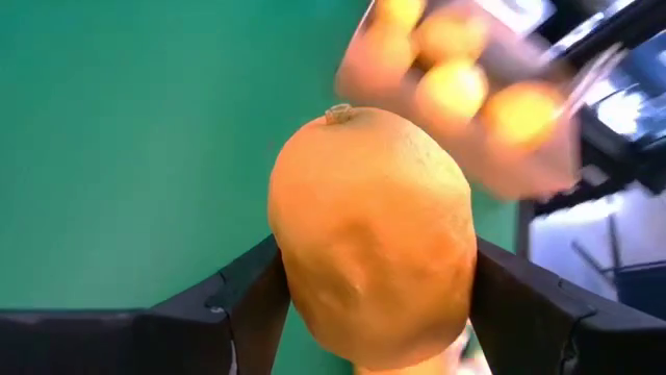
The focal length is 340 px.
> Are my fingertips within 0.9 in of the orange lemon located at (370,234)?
no
